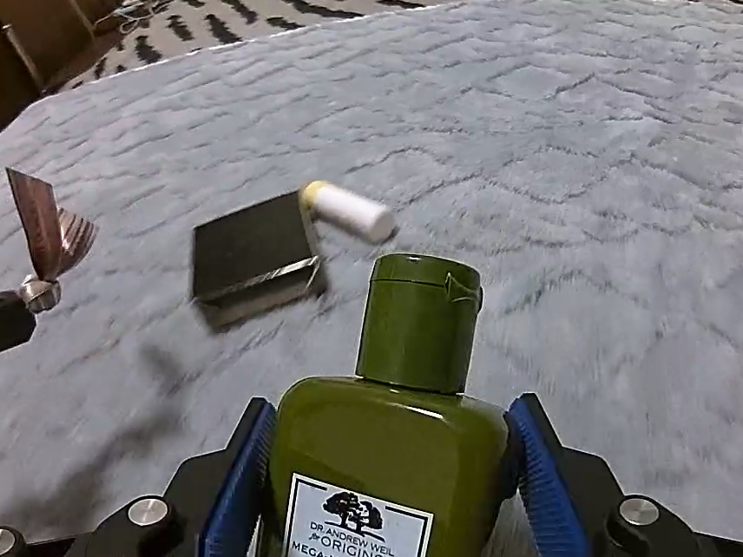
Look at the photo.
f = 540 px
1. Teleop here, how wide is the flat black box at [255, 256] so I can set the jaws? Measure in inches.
2.8 inches
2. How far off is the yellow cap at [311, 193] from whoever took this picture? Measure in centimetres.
31.9 centimetres
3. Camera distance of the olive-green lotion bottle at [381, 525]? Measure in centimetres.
8.9 centimetres
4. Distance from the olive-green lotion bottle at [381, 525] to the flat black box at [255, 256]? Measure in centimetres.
21.0 centimetres
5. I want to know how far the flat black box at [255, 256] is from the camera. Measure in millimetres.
280 millimetres
